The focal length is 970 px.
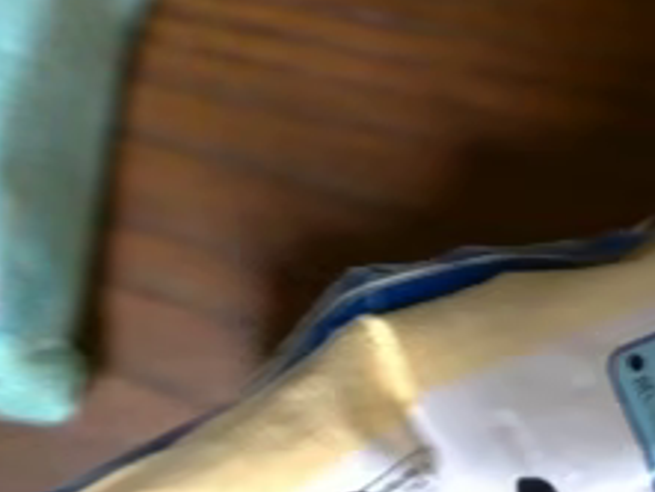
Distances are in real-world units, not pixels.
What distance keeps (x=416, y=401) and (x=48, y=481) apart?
0.10 meters

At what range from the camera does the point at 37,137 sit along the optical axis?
172mm

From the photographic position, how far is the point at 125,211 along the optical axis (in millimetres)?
198

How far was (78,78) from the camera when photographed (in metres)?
0.18

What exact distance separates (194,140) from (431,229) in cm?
5.1

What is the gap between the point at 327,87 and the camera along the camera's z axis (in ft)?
0.62

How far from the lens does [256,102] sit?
0.19 m

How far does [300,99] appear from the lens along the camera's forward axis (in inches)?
7.53

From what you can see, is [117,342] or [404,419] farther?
[117,342]

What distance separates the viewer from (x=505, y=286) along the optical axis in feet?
0.47

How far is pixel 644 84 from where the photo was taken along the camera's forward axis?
0.18m

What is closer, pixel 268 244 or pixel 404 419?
pixel 404 419

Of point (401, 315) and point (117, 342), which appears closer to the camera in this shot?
point (401, 315)

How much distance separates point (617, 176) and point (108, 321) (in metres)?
0.10

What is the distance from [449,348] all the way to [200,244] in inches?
2.80

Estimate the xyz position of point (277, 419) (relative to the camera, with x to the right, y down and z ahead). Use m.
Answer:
(-0.007, 0.026, 0.146)

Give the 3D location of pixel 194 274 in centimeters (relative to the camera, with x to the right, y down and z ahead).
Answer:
(-2.6, 0.5, 19.6)

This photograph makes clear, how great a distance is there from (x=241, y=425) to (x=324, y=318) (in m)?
0.02

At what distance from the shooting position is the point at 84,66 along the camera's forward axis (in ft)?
0.59

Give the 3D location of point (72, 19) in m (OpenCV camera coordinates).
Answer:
(-0.044, -0.039, 0.170)
